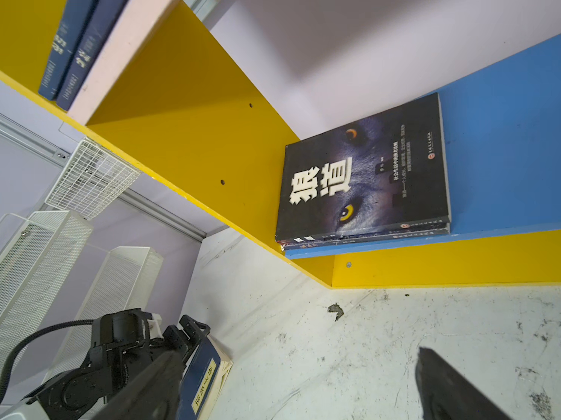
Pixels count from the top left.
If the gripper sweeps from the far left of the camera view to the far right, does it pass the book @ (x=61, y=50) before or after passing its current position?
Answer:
before
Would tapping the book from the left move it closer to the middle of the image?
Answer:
yes
